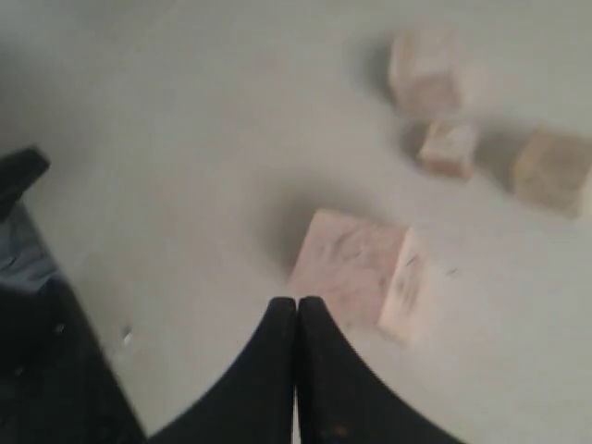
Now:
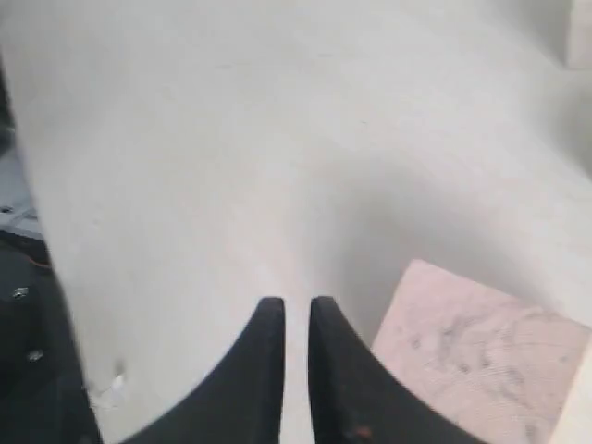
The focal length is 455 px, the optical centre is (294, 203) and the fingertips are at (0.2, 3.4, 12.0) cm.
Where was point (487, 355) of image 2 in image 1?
[357, 250]
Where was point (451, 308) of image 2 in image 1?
[338, 230]
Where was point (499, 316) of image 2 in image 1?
[362, 230]
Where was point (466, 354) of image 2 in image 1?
[347, 251]
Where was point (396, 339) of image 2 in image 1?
[311, 250]
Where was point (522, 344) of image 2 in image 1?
[374, 241]
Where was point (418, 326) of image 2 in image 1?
[322, 242]
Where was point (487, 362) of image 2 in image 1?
[358, 253]
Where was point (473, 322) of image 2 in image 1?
[349, 235]
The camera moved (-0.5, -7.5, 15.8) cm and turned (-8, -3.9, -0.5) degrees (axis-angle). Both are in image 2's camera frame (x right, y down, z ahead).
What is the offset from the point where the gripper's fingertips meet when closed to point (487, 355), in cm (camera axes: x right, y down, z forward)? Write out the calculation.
Same point in image 1: (357, 250)
Lens distortion: small
With the camera's turn undone = (357, 250) rotated by (8, 3.9, 0.5) degrees = (388, 187)
Disparity in y = 187 - 355 = -168 px
Pixels from centre = 187 - 203 = -16 px
Depth = (focal length · move down - pixels from centre · move ahead) / disparity = (455 · (-7.5) - (-16) · 15.8) / (-168) = (-3412.5 - (-252.8)) / (-168) = -3159.7 / (-168) = 18.8 cm
Right of the camera = (x - centre x) · depth / focal length = (487 - 294) · 18.8 / 455 = 8.0 cm
Down from the camera = (y - centre y) · depth / focal length = (355 - 203) · 18.8 / 455 = 6.3 cm
Offset = (right, down, depth) - fingertips = (8.0, 6.3, 18.8) - (0.2, 3.4, 12.0) = (7.8, 2.9, 6.8) cm
Between the fingers? no
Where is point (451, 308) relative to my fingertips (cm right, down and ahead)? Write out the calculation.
Same point in image 1: (338, 230)
Lens distortion: small
With the camera's turn undone = (338, 230) rotated by (8, 3.9, 0.5) degrees = (370, 167)
Disparity in y = 167 - 308 = -141 px
Pixels from centre = 167 - 203 = -36 px
Depth = (focal length · move down - pixels from centre · move ahead) / disparity = (455 · (-7.5) - (-36) · 15.8) / (-141) = (-3412.5 - (-568.8)) / (-141) = -2843.7 / (-141) = 20.2 cm
Right of the camera = (x - centre x) · depth / focal length = (451 - 294) · 20.2 / 455 = 7.0 cm
Down from the camera = (y - centre y) · depth / focal length = (308 - 203) · 20.2 / 455 = 4.7 cm
Offset = (right, down, depth) - fingertips = (7.0, 4.7, 20.2) - (0.2, 3.4, 12.0) = (6.8, 1.3, 8.2) cm
Between the fingers? no
